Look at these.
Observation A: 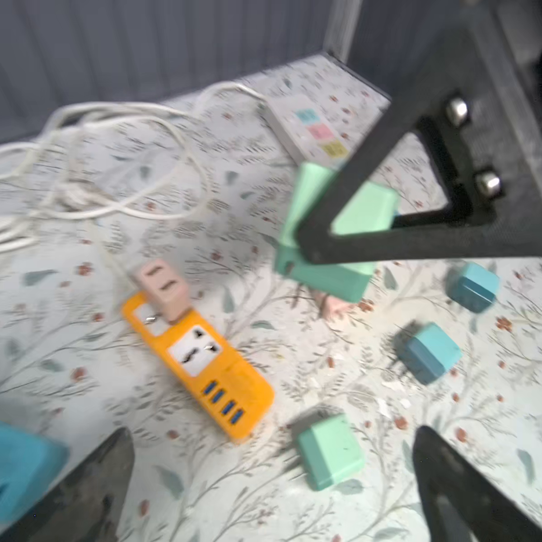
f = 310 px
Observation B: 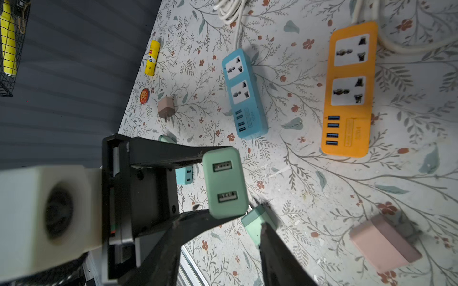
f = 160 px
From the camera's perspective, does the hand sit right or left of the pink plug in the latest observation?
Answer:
Left
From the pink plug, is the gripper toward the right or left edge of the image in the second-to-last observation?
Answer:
Right
